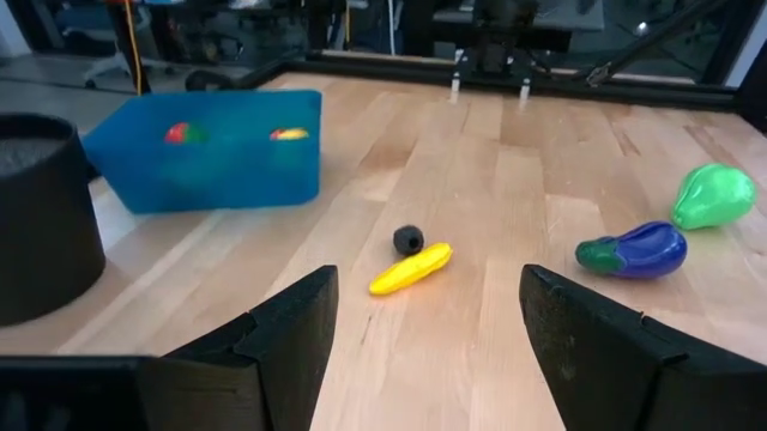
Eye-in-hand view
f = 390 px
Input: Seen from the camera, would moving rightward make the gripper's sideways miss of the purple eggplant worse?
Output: no
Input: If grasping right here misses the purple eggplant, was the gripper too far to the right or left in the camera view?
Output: left
